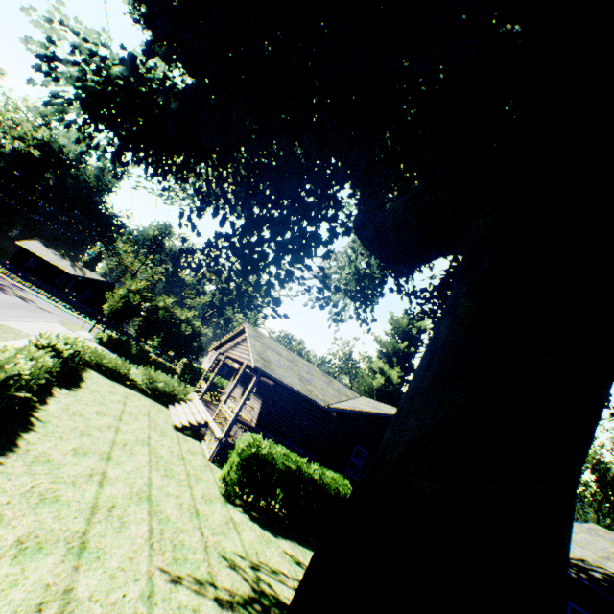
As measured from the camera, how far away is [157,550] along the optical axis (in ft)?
21.0

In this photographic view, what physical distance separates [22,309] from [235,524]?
84.3 feet

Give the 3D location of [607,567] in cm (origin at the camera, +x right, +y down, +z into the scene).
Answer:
(1052, 911, 1073)

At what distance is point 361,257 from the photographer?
44.4 ft

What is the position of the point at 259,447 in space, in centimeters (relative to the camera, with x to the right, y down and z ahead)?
(-172, 510, 1114)

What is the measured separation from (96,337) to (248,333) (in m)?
19.0

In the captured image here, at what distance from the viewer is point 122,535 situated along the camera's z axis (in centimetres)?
623

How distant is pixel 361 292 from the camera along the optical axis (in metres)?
12.3

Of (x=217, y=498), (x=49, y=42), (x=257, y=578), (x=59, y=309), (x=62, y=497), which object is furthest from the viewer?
(x=59, y=309)

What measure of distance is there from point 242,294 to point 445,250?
3.68 meters

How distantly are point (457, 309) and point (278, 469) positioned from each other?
11.0 metres

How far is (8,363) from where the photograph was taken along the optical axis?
7461 mm

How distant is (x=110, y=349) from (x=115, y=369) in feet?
40.3

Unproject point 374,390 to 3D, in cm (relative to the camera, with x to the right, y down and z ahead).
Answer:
(728, 903, 3303)

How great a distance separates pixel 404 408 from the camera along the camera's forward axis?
8.48 feet

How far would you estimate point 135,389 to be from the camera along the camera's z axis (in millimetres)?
18828

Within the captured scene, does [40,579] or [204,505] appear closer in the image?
[40,579]

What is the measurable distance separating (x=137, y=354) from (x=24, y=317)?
33.0 feet

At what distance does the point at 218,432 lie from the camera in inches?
563

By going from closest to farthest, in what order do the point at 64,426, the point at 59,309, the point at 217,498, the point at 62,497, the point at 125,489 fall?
1. the point at 62,497
2. the point at 125,489
3. the point at 64,426
4. the point at 217,498
5. the point at 59,309

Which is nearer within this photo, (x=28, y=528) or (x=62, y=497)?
(x=28, y=528)

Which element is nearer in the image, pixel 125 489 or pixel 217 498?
pixel 125 489

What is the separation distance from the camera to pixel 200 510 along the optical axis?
8.90m
